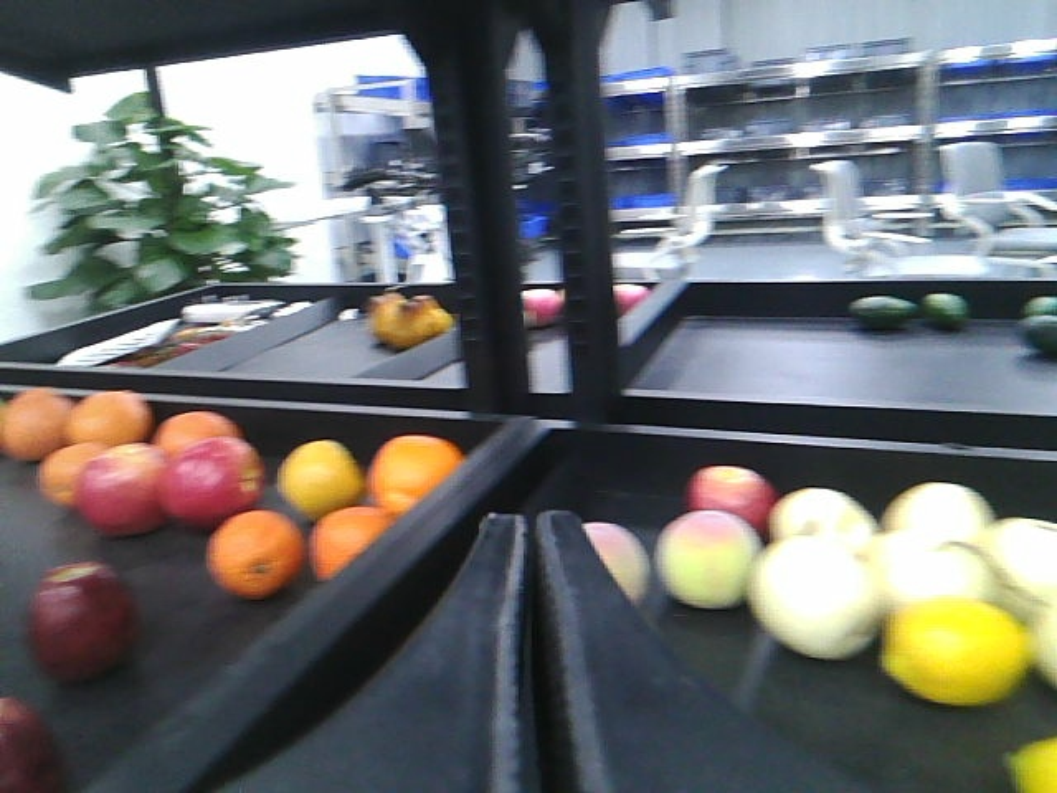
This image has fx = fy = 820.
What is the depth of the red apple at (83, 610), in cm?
58.9
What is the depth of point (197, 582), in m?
0.749
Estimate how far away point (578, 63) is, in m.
0.801
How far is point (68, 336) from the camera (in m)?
1.656
